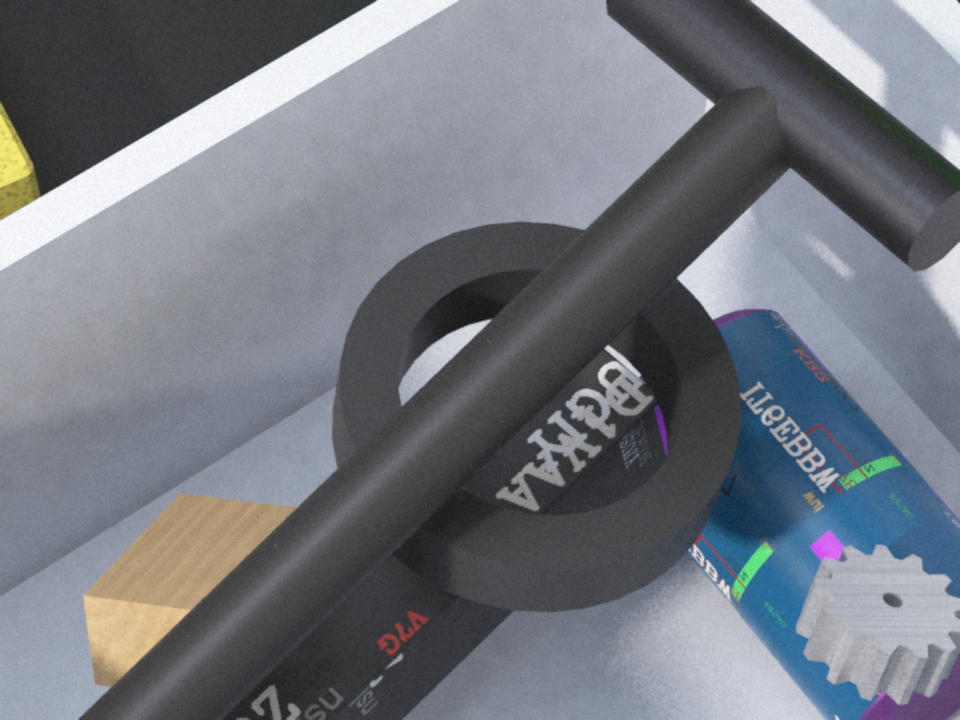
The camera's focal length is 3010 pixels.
Compute the norm of the vector from the gear at pixel <881, 624> to the point at <501, 381>. -> 127 millimetres
is the point at <475, 697> nearer to camera compared to the point at <801, 143> -> no
Which one is deeper in the image, the gear at pixel <881, 624> or the point at <58, 134>? -> the point at <58, 134>
Depth check: which is nearer the camera, the point at <791, 140> or the point at <680, 697>? -> the point at <791, 140>
What is the distance between the point at <680, 697> and the point at <475, 697>, measured point to point? -> 60 millimetres
